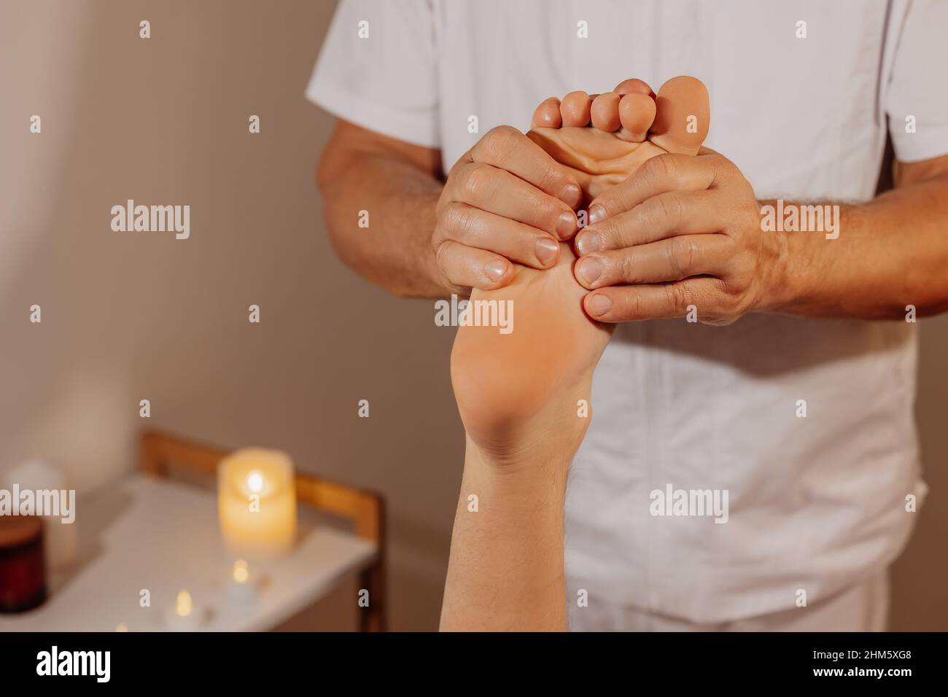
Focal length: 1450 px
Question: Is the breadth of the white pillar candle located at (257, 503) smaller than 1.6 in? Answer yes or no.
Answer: No

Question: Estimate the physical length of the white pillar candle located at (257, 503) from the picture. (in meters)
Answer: It comes to about 0.105 m.

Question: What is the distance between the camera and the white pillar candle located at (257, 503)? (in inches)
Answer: It's 53.1 in away.

